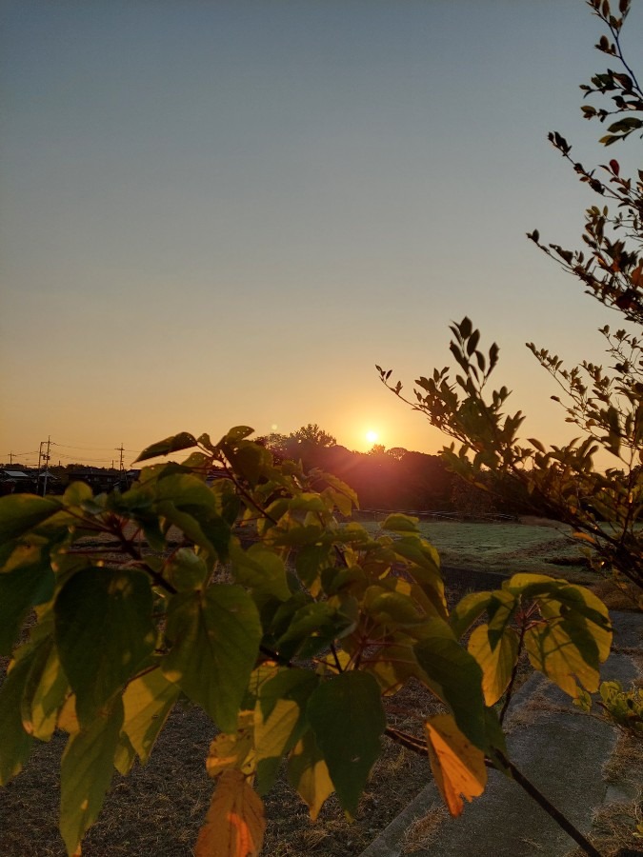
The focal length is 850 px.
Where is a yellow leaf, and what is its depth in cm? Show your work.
Location: (454, 763)
Edge pixels: (438, 714), (461, 811)
Apparent size = sqrt((461 - 438)^2 + (811 - 714)^2) = 100 px
True size: about 9.4 cm
Depth = focal length * true size / apparent size = 850 * 9.4 / 100 = 79.9 cm
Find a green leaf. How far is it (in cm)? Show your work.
Location: (102, 632)
Edge pixels: (87, 724), (113, 571)
Apparent size = sqrt((113 - 87)^2 + (724 - 571)^2) = 155 px
True size: about 13.8 cm
Depth = focal length * true size / apparent size = 850 * 13.8 / 155 = 75.7 cm
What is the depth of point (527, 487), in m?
0.907
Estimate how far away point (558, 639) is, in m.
0.815
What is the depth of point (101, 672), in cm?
76.0
